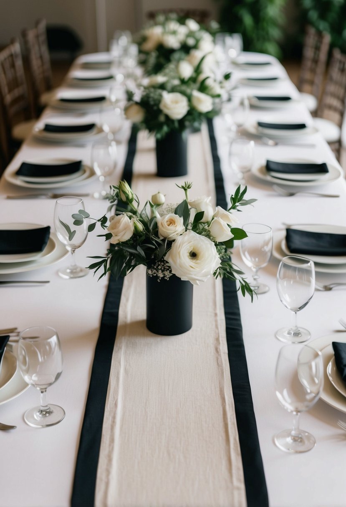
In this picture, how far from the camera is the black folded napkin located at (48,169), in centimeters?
271.9 centimeters
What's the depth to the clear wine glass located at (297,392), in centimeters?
160.7 centimeters
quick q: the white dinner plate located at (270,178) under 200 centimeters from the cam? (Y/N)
N
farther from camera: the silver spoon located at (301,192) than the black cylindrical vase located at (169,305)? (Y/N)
Y
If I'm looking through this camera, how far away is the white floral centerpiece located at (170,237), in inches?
70.8 inches
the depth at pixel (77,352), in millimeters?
1896 millimeters
